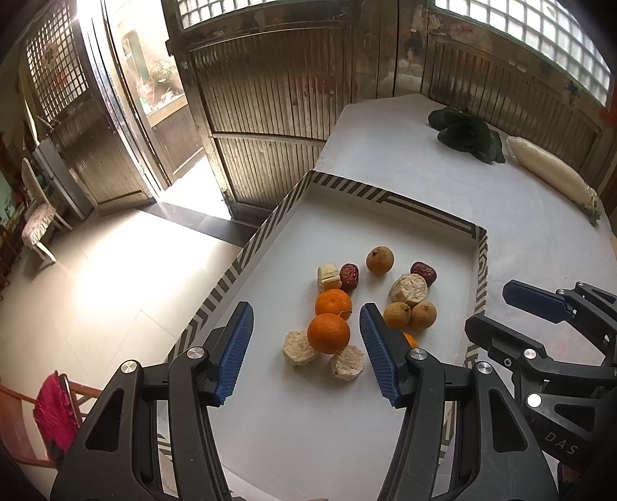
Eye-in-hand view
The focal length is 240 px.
> quick check: pixel <439, 172> or pixel <289, 431> closer to cam?
[a] pixel <289, 431>
[b] pixel <439, 172>
a
> quick check: pixel <393, 377> or pixel <155, 202> closer to cam?
[a] pixel <393, 377>
[b] pixel <155, 202>
a
> quick check: pixel <361, 350> or pixel <389, 224> closer to cam?
[a] pixel <389, 224>
[b] pixel <361, 350>
b
> Work out how far pixel <386, 202> is from the camera's viewpoint.
[a] 25 centimeters
[b] 13 centimeters
[c] 49 centimeters
a
